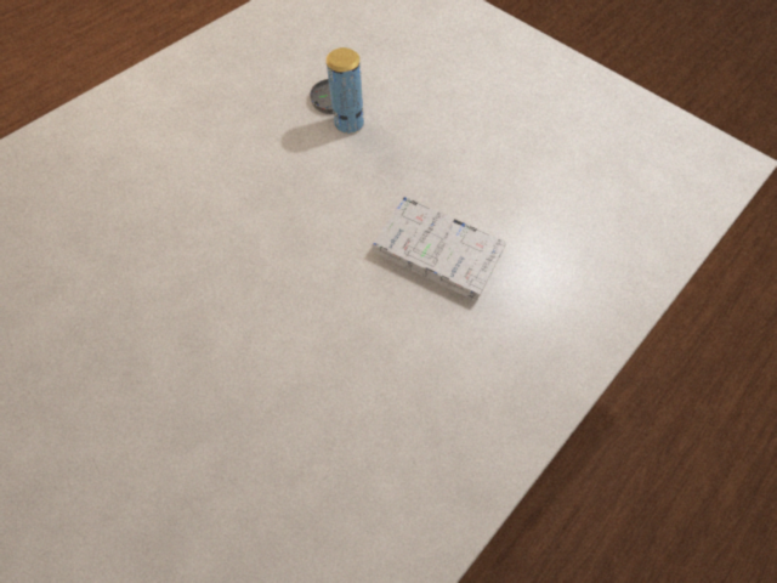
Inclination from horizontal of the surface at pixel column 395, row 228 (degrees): 0°
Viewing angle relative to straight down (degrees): 26°
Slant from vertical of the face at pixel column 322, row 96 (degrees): 89°
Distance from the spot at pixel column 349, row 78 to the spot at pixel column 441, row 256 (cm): 31cm
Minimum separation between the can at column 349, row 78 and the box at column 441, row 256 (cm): 18cm
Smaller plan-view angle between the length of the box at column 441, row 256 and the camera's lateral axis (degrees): 29°
